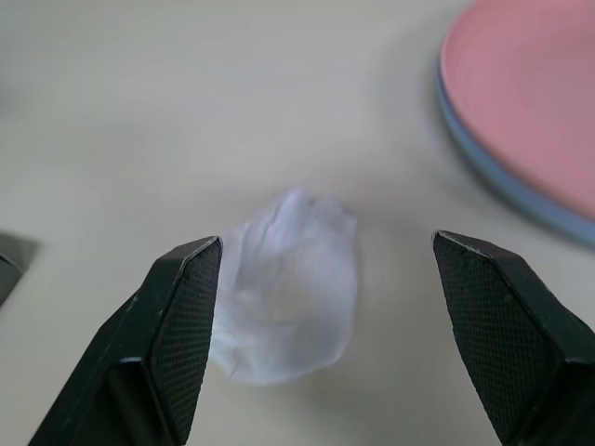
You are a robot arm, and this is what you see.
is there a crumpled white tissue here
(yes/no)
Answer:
yes
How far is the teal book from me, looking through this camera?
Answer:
There isn't a teal book in this view.
